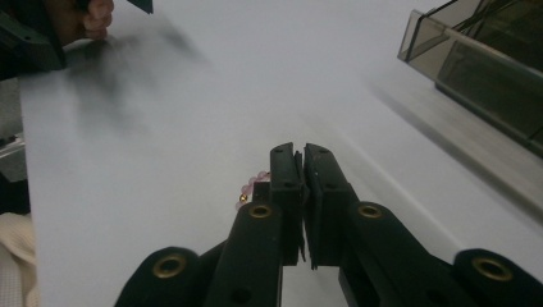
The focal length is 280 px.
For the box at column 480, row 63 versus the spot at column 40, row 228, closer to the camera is the box at column 480, row 63.
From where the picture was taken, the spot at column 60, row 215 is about 7.7 inches away.
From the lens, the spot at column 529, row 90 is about 4.6 inches away.
